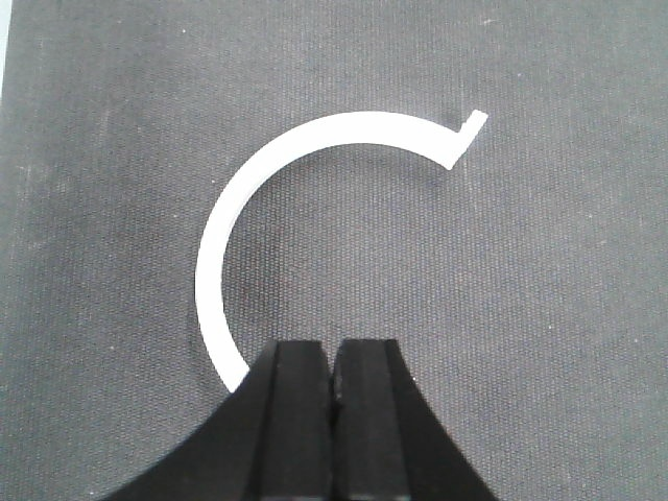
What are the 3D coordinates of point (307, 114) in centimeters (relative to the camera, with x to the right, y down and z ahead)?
(-0.8, -6.2, 28.0)

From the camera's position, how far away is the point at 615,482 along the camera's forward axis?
0.248m

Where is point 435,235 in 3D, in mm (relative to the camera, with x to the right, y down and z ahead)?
(59, 4, 269)

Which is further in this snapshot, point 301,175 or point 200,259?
point 301,175

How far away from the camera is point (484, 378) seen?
25.5 centimetres

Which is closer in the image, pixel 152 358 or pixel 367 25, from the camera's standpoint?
pixel 152 358

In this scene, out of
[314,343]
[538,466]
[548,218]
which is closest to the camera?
[314,343]

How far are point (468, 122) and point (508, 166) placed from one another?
0.033m

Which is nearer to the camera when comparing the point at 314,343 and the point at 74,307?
the point at 314,343

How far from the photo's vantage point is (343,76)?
0.280m

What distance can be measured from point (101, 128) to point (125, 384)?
13.2 cm

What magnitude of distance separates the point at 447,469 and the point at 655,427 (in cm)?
24.2

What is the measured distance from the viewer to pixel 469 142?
0.892 ft

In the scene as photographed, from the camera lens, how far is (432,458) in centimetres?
7.4

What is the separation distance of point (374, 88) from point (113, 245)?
16.1 cm

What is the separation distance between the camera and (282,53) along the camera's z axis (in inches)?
11.06

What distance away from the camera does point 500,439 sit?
250mm

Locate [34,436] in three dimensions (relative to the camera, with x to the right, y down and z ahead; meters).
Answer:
(-0.139, 0.101, 0.253)

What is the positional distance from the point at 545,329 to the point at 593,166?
9.3cm

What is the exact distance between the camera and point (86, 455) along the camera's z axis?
252 millimetres

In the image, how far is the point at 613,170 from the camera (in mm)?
281

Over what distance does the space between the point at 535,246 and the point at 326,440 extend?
0.725 feet

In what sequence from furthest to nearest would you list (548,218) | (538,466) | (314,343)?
(548,218), (538,466), (314,343)
